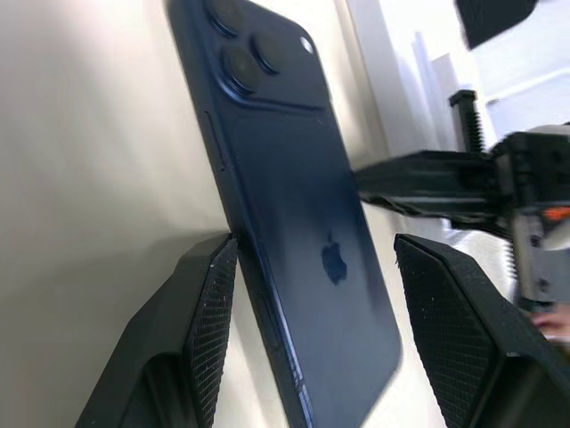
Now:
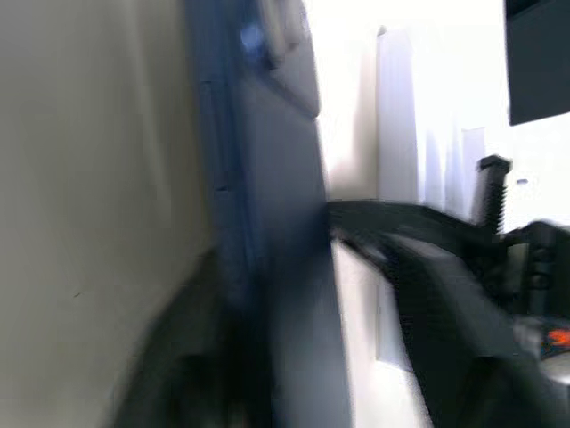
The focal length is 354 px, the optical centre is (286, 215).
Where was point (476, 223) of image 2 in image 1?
[466, 150]
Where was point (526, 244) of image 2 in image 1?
[507, 154]
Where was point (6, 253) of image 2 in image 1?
[179, 239]
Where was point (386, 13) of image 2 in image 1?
out of view
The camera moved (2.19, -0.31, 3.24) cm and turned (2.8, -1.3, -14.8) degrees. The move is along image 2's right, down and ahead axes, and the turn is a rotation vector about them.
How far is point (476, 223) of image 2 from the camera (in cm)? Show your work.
Same point in image 1: (466, 150)
Lens distortion: small
Without the rotation = (466, 150) rotated by (-2.8, 1.3, 14.8) degrees = (484, 216)
Parallax in x = 484 − 476 = 8 px, too small to triangulate
Depth ≈ 15.5 cm
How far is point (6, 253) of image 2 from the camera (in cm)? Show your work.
Same point in image 1: (179, 239)
Lens distortion: too large to triangulate
Depth ≈ 6.1 cm
